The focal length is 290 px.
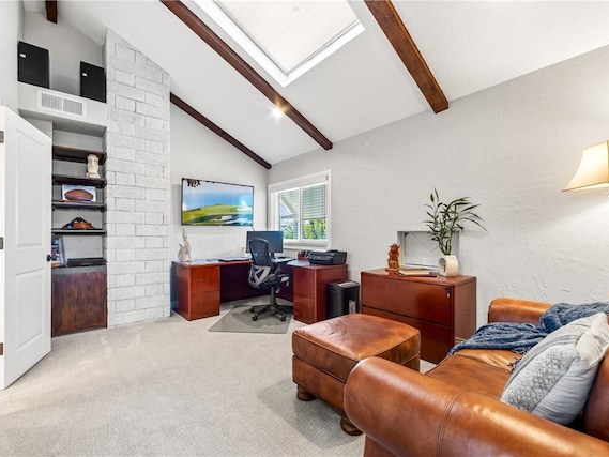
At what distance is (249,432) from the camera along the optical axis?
158 cm

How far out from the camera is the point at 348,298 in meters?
3.41

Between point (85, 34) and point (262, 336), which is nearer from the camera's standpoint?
point (262, 336)

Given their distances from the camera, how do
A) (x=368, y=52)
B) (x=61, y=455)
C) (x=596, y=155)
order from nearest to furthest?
1. (x=61, y=455)
2. (x=596, y=155)
3. (x=368, y=52)

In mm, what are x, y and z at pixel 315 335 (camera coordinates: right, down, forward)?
(65, 666, 1820)

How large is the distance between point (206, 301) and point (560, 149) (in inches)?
148

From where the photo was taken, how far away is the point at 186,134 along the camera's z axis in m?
4.33

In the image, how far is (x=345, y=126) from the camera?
3613mm

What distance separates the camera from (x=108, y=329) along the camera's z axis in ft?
10.6

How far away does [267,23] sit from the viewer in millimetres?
2859

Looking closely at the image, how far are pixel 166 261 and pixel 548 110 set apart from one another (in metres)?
4.06

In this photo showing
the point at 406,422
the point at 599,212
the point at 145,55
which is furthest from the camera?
the point at 145,55

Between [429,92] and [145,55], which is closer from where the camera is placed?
[429,92]

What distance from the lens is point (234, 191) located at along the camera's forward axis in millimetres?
4736

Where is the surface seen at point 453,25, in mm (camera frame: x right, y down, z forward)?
(1093, -1495, 2178)

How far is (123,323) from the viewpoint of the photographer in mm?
3345

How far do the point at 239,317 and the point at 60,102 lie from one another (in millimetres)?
3112

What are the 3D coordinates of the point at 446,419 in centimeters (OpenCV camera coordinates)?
(38, 52, 80)

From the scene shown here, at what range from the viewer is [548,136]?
2.22 metres

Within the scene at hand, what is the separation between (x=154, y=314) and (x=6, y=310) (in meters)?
1.62

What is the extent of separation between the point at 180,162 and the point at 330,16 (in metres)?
2.78

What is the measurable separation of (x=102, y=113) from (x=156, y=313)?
241 centimetres

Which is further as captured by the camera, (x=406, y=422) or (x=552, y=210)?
(x=552, y=210)
